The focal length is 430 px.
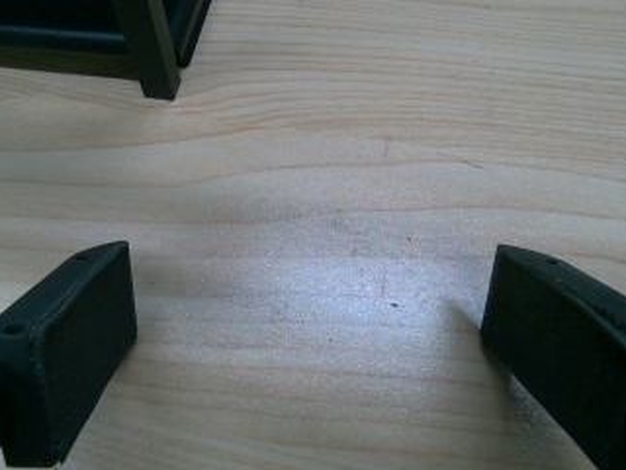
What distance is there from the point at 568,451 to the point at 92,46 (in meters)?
0.204

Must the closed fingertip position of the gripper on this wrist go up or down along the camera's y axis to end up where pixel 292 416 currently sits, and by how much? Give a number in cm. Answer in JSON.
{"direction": "down", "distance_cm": 4.7}

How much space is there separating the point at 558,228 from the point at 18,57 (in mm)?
233

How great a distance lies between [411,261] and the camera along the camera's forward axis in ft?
0.492

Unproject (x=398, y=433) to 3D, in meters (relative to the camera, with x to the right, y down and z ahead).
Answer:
(0.024, 0.058, 0.126)

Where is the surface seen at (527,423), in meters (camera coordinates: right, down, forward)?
(0.062, 0.055, 0.131)

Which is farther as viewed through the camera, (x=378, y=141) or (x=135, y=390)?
(x=378, y=141)

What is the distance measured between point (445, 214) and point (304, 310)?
0.207 feet

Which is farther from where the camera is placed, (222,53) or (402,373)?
(222,53)

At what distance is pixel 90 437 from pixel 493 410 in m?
0.115

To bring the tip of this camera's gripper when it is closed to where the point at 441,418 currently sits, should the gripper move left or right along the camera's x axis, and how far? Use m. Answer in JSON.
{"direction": "right", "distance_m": 0.040}

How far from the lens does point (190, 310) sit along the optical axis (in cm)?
13.6

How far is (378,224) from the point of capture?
0.156 meters

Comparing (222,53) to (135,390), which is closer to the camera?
(135,390)

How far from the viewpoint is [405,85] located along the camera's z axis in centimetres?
18.6

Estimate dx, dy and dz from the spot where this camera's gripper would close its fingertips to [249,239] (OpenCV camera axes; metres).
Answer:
(-0.020, -0.005, 0.036)

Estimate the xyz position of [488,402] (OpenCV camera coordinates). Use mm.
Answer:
(52, 50, 132)

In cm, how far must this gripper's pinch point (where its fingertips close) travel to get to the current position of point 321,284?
3.3

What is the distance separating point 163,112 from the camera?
17.0cm

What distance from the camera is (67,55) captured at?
0.179 meters

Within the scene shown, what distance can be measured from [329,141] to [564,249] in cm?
9.2

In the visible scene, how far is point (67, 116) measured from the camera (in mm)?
165

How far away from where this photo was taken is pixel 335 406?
128mm

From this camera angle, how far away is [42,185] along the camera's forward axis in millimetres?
150
